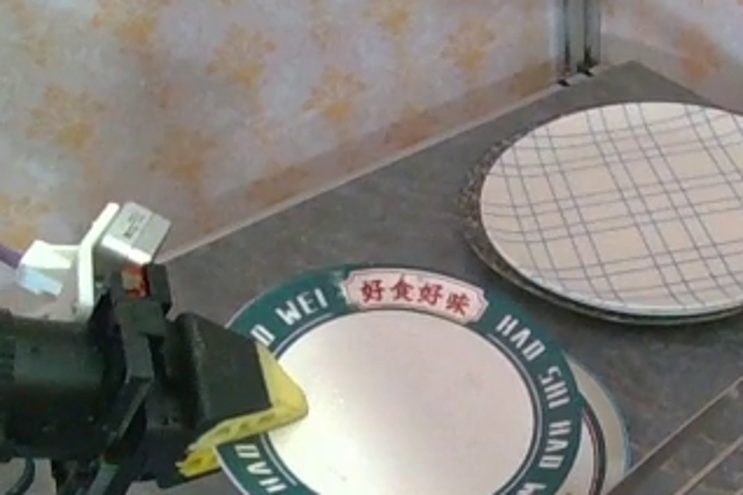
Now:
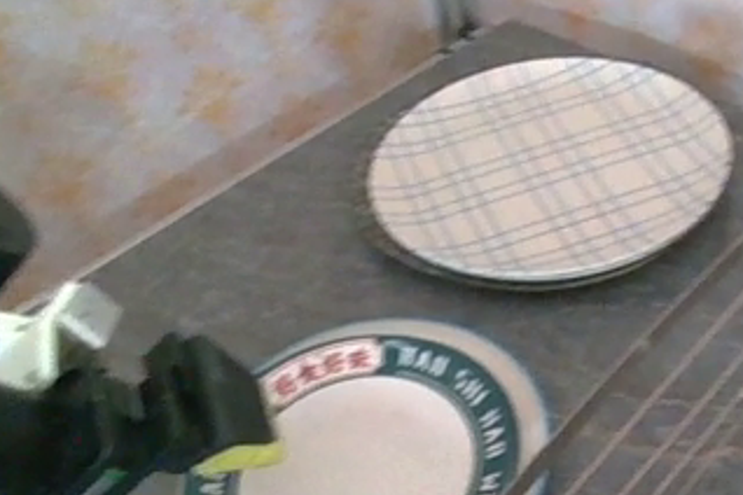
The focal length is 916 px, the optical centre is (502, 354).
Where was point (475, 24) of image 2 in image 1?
[595, 61]
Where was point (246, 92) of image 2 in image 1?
[369, 96]
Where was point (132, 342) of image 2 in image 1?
[233, 316]
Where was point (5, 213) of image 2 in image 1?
moved
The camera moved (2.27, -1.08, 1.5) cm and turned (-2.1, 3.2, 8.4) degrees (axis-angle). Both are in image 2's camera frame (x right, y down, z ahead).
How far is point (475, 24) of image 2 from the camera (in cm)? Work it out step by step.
Same point in image 1: (595, 61)
Lens distortion: small
With the camera's turn undone = (595, 61) rotated by (2.1, -3.2, -8.4) degrees = (498, 18)
Disparity in x = 498 − 475 = 23 px
Pixels from centre = 498 − 502 = -4 px
Depth = (focal length × move right − pixels from centre × move ahead) / disparity = (916 × 2.27 − (-4) × 1.5) / 23 = (2079.32 − (-6)) / 23 = 2085.32 / 23 = 90.7 cm
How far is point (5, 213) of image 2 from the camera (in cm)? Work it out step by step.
Same point in image 1: it moved, so can't triangulate
Estimated depth ≈ 31.6 cm
